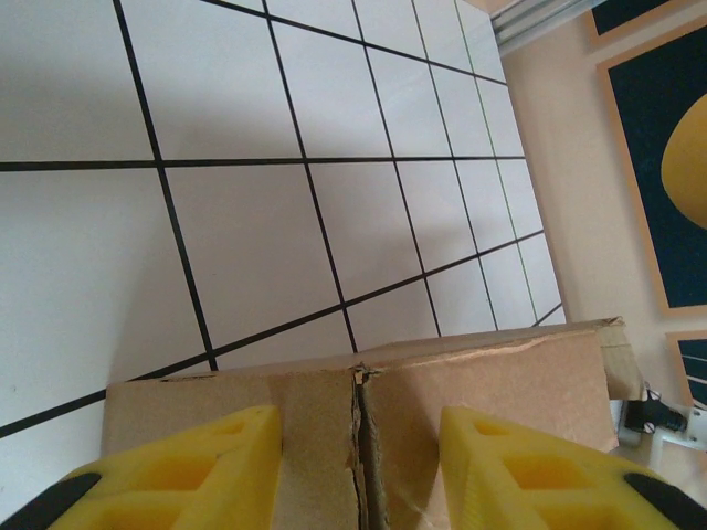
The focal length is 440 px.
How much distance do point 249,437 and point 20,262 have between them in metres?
0.153

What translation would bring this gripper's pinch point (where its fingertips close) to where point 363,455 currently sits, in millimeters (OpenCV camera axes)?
(1, 1, -12)

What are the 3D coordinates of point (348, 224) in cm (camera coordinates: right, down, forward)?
(-0.2, -3.0, 31.1)

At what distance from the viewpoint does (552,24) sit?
0.560m

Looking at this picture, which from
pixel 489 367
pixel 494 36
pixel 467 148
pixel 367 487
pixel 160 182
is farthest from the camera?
pixel 494 36

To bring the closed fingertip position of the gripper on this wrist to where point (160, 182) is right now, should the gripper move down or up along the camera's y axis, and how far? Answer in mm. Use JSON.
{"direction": "up", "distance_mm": 77}

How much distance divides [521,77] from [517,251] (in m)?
0.264

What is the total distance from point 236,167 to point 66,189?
0.090 m

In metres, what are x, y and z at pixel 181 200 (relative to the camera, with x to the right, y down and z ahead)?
(-0.088, -0.035, 0.226)

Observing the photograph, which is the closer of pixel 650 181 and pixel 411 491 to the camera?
pixel 411 491

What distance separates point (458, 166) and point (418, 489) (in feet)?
1.302

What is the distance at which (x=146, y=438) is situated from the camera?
0.145m

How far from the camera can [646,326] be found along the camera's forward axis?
1.829ft

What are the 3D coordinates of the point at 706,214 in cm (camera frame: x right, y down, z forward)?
(41.2, -6.1, 50.2)

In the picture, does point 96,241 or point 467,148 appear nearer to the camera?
point 96,241

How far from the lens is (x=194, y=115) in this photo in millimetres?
239

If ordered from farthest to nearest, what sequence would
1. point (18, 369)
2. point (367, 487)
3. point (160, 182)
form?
point (160, 182), point (18, 369), point (367, 487)

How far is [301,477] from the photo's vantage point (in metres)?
0.088

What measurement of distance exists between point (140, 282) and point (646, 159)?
579 millimetres

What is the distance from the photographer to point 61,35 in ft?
0.648

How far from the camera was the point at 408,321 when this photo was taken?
13.41 inches

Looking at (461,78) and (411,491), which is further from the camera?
(461,78)

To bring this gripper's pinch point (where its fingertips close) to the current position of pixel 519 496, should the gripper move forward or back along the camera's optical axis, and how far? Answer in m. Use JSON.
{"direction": "back", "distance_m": 0.035}

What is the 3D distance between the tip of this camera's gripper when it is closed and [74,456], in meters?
0.144

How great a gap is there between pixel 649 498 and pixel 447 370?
0.153 feet

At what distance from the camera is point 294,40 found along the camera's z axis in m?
0.305

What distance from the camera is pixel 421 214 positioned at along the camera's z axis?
37.9cm
